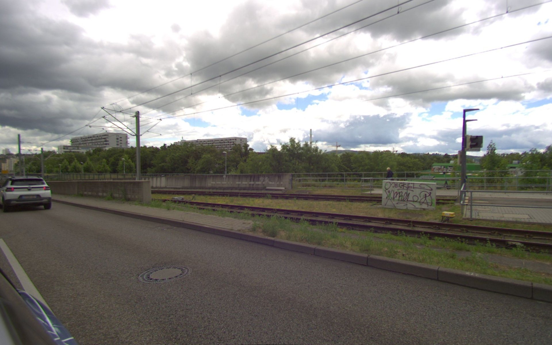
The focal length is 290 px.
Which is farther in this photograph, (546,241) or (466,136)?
(466,136)

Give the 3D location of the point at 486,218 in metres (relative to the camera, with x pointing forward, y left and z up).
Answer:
(9.44, -7.06, -1.49)

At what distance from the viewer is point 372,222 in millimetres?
10328

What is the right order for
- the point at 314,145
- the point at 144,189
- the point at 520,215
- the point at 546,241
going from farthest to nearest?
the point at 314,145, the point at 144,189, the point at 520,215, the point at 546,241

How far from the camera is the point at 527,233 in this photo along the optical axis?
777 centimetres

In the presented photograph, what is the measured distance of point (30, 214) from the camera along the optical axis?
12.3 meters

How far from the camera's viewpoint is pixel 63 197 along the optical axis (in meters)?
21.2

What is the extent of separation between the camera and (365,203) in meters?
15.7

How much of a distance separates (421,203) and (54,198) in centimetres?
1641

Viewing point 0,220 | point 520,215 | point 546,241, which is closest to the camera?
point 546,241

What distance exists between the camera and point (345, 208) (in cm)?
1426

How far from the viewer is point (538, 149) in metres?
21.0

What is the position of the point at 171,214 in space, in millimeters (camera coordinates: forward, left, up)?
(9818, 3426, -1443)

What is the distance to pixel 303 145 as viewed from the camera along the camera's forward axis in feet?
119

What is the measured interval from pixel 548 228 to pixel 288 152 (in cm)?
2603

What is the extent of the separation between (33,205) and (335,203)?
14145 millimetres

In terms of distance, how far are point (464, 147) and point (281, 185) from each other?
44.1ft

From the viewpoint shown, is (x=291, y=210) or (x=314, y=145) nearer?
(x=291, y=210)

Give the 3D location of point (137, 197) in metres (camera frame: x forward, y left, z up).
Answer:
(14.23, 6.66, -1.27)

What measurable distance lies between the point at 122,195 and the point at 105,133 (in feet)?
43.6

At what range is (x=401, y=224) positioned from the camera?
9919mm

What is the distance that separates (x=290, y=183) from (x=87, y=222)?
1559 cm
